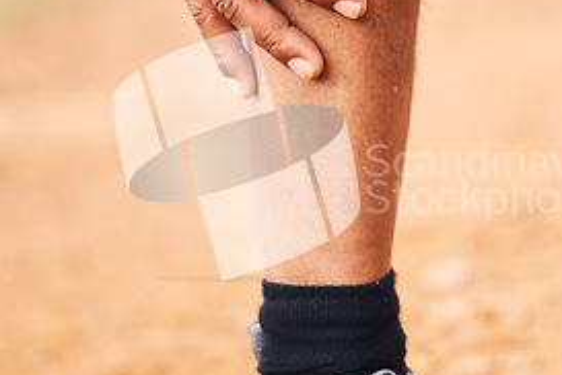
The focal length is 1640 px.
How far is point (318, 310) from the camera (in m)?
0.847
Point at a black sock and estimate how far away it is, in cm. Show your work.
Location: (326, 336)
Edges: (260, 365), (398, 308)
Span in the image = √((398 - 260)² + (365 - 308)²) = 149 px
Physical span ≈ 7.8 cm
Distance from the camera = focal length × physical span / span in the image = 1640 × 7.8 / 149 = 85.9 cm
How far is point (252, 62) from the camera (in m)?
0.850
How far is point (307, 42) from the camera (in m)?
0.822
